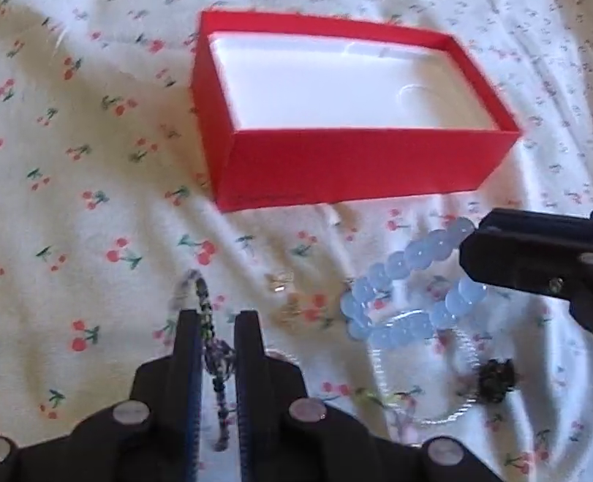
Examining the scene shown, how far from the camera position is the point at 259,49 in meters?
0.232

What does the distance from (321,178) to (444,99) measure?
114mm

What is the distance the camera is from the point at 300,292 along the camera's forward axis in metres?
0.216

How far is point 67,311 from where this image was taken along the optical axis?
17.1 cm

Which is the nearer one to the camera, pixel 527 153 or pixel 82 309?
pixel 82 309

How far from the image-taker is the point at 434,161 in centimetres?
23.5

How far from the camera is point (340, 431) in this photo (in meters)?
0.077

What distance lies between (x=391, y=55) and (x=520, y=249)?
0.181 metres

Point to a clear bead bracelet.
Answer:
(447,411)

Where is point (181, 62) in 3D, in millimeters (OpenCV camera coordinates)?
(-70, -113, 263)

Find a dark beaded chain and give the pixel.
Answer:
[217,374]

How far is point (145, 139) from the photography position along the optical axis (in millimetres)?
210

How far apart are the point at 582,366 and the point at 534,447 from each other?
0.066m

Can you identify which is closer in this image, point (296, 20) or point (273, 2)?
point (296, 20)

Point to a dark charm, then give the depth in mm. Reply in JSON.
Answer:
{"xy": [499, 378], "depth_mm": 212}

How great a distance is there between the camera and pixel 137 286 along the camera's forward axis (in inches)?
7.33

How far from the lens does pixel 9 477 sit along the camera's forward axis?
56mm

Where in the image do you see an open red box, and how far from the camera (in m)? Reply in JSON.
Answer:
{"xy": [352, 162], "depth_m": 0.214}

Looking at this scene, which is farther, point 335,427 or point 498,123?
point 498,123

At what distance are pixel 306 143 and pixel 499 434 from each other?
0.180 metres

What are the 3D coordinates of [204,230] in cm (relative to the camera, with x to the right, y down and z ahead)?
(-4.3, -0.5, 20.9)
